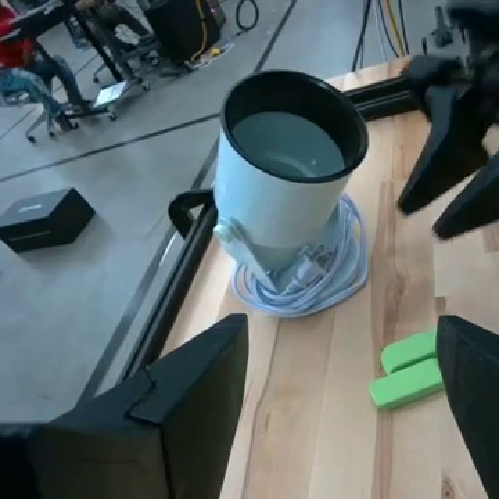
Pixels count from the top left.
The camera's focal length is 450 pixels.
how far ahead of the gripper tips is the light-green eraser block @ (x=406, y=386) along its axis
Estimated 17.5 centimeters.
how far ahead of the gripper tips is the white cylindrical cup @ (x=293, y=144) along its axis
Estimated 31.6 centimeters.
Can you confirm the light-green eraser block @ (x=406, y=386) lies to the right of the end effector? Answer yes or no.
Yes
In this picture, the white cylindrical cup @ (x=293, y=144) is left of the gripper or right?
The white cylindrical cup @ (x=293, y=144)? left.
